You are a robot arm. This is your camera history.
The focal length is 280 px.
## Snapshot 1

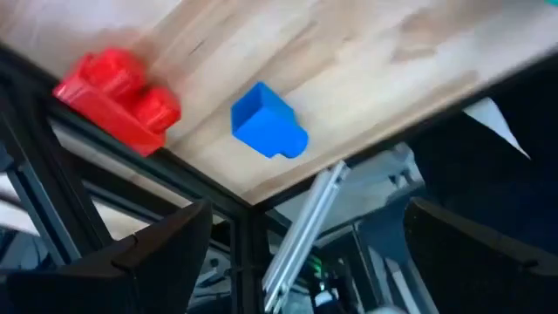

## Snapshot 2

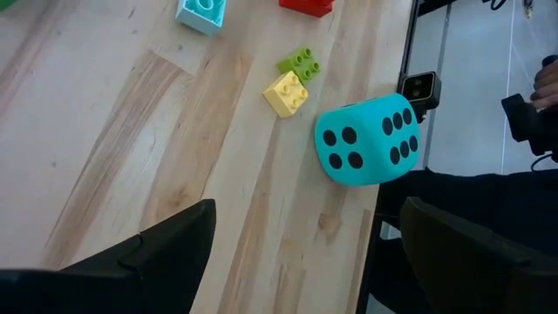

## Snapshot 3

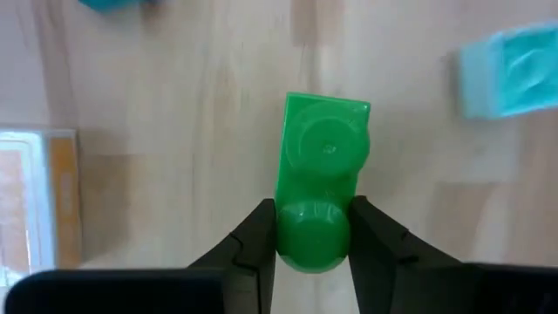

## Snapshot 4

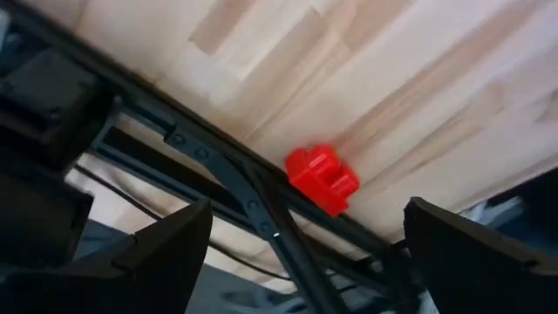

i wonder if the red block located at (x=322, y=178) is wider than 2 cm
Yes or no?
yes

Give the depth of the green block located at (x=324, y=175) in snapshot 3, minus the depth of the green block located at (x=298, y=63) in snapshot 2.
-18.4 cm

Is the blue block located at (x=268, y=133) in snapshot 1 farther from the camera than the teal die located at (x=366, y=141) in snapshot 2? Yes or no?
no

